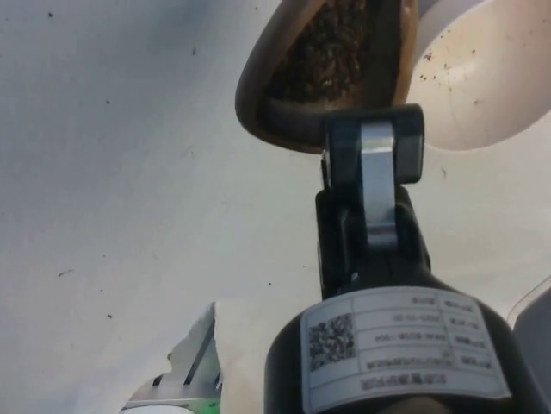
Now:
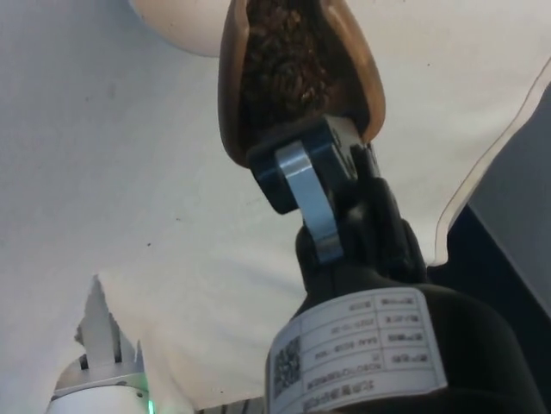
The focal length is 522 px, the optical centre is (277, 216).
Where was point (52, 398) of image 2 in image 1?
[122, 409]
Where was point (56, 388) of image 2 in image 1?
[130, 399]
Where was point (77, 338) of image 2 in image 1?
[168, 356]
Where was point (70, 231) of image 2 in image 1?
[216, 261]
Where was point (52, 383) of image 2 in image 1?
[129, 393]
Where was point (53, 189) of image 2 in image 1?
[225, 223]
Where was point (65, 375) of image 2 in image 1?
[139, 388]
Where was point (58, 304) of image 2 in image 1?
[170, 322]
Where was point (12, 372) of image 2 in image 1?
[96, 376]
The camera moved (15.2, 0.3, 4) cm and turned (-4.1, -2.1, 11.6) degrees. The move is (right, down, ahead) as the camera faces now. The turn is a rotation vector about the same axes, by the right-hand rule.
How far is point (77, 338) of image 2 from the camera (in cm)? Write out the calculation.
Match in image 1: (168, 356)
Lens distortion: small
Without the rotation = (168, 356) rotated by (4.1, 2.1, -11.6) degrees = (215, 333)
Disparity in x = 215 - 77 = 138 px
Pixels from centre = 215 - 277 = -62 px
Depth = (focal length * move right - pixels from centre * move ahead) / disparity = (522 * 15.2 - (-62) * 4) / 138 = (7934.4 - (-248)) / 138 = 8182.4 / 138 = 59.3 cm
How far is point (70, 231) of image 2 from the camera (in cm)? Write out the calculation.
Match in image 1: (216, 261)
Lens distortion: small
Without the rotation = (216, 261) rotated by (4.1, 2.1, -11.6) degrees = (242, 233)
Disparity in x = 242 - 70 = 172 px
Pixels from centre = 242 - 277 = -35 px
Depth = (focal length * move right - pixels from centre * move ahead) / disparity = (522 * 15.2 - (-35) * 4) / 172 = (7934.4 - (-140)) / 172 = 8074.4 / 172 = 46.9 cm
